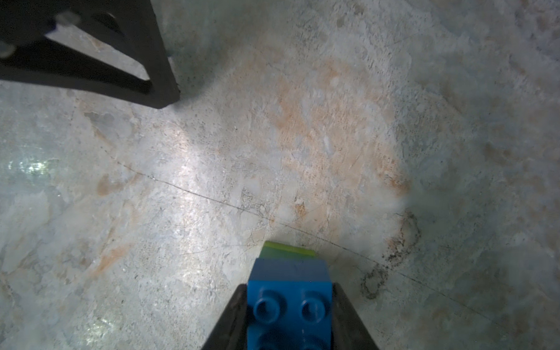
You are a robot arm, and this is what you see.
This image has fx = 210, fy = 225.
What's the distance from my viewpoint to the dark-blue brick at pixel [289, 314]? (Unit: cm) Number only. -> 7.8
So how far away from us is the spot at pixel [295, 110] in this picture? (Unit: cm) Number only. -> 12.5
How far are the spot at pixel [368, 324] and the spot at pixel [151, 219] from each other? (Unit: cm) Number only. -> 14.3
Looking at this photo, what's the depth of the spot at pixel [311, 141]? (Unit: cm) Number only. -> 12.5
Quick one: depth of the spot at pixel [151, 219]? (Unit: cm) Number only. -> 12.9
